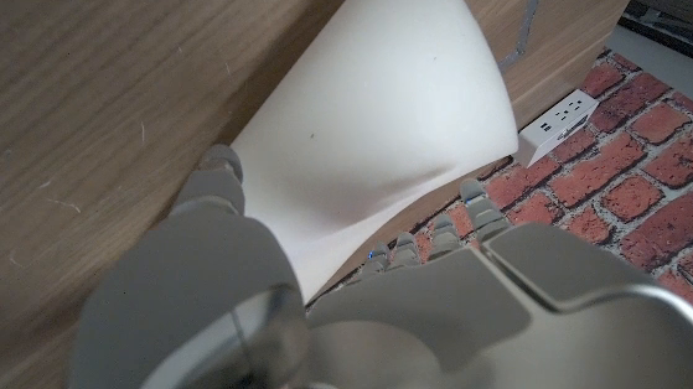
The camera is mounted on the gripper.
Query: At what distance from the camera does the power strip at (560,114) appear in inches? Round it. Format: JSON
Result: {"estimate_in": 20}
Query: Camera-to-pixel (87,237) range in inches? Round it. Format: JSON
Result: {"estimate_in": 8}
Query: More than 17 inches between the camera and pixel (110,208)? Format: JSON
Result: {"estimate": false}
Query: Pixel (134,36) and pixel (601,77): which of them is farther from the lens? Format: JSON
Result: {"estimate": "pixel (601,77)"}
